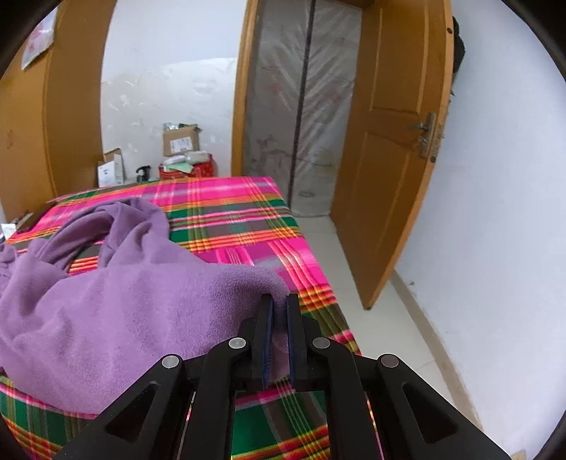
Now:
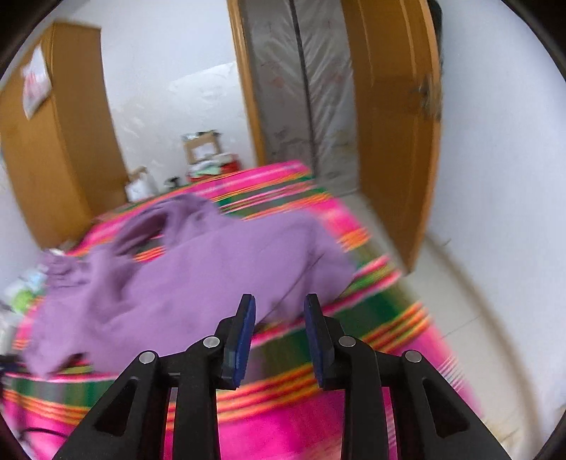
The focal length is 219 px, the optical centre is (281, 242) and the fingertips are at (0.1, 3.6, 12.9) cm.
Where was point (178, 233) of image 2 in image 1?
[118, 244]
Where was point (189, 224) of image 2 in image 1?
[131, 239]
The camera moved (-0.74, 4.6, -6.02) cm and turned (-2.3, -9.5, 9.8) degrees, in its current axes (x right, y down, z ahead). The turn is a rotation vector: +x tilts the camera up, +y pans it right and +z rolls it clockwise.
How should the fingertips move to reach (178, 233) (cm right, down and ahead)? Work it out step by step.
In image 1: (118, 244)
Lens distortion: too large to triangulate
Depth by eye ≈ 32.6 cm
Right of the camera ≈ -16.8 cm
Down from the camera ≈ -1.5 cm
From the fingertips = (right, down, depth) − fingertips = (-16.8, -1.5, 32.6) − (0.1, 3.6, 12.9) = (-16.9, -5.1, 19.7) cm
If I closed now, would that point be between the fingertips? no
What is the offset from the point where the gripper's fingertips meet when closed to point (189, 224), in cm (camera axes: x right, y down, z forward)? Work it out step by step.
In image 1: (131, 239)
Lens distortion: too large to triangulate
Depth by eye ≈ 33.4 cm
Right of the camera ≈ -15.2 cm
Down from the camera ≈ -3.0 cm
From the fingertips = (right, down, depth) − fingertips = (-15.2, -3.0, 33.4) − (0.1, 3.6, 12.9) = (-15.3, -6.6, 20.5) cm
If I closed now, would that point be between the fingertips? no
